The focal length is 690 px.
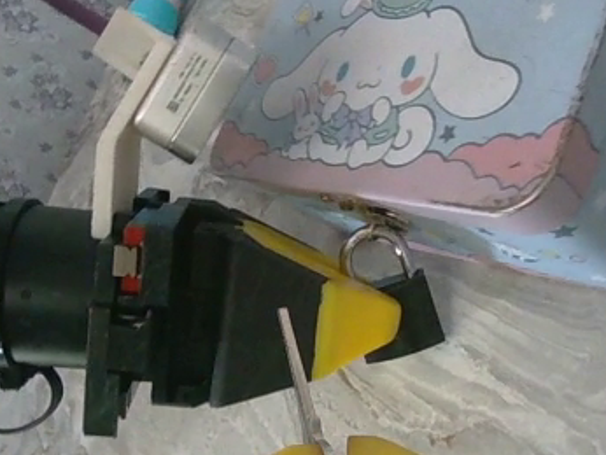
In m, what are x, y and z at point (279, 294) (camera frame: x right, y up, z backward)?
(-0.008, -0.022, -0.223)

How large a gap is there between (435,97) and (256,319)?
0.090m

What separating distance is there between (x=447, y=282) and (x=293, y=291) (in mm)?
77

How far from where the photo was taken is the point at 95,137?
677mm

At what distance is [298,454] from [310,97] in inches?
7.26

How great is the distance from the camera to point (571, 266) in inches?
7.91

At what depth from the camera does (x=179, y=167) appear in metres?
0.502

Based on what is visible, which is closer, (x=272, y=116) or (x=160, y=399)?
(x=160, y=399)

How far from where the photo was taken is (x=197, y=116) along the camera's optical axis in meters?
0.216

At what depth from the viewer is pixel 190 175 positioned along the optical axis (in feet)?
1.591

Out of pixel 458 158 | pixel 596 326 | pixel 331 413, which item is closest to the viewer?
pixel 458 158

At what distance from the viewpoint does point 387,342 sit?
252 mm

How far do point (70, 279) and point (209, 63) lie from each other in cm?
8.1

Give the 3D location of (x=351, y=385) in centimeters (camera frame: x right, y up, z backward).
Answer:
(2.0, -6.7, -28.9)

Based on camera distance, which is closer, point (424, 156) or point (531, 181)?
point (531, 181)

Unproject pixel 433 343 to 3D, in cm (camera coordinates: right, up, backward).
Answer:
(4.9, -4.4, -25.8)

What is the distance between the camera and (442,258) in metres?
0.278

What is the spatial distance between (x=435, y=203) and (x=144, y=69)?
99 mm

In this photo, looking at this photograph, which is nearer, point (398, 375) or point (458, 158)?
point (458, 158)

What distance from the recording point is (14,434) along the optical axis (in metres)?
0.541

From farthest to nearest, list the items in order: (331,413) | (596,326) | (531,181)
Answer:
(331,413) → (596,326) → (531,181)

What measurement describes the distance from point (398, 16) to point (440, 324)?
11.7 cm

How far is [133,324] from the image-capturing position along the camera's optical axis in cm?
20.2
